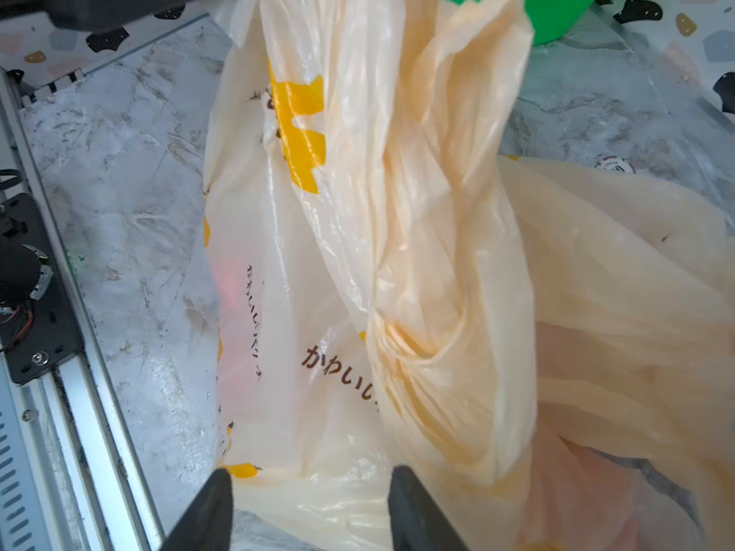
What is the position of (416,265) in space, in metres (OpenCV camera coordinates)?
(0.012, -0.002, 0.101)

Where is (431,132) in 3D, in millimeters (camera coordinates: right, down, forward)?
(16, -35, 98)

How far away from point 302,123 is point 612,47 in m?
0.541

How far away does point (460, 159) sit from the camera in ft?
0.337

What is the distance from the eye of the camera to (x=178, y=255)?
1.200ft

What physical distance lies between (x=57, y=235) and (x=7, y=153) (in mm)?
139

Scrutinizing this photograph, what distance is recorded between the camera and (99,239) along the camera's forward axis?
0.363m

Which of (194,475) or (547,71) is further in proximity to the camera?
(547,71)

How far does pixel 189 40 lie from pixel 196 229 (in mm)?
271

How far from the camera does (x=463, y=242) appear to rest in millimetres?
106

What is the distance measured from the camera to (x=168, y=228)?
37.4cm

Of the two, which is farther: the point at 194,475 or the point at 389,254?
the point at 194,475

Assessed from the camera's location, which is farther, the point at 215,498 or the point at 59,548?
the point at 59,548

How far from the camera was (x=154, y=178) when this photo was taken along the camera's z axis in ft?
1.284

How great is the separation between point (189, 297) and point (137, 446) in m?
0.141

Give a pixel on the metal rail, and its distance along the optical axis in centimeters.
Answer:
(60, 245), 35.7 centimeters

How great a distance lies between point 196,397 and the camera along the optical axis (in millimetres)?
324

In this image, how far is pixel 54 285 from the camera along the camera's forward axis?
1.094ft
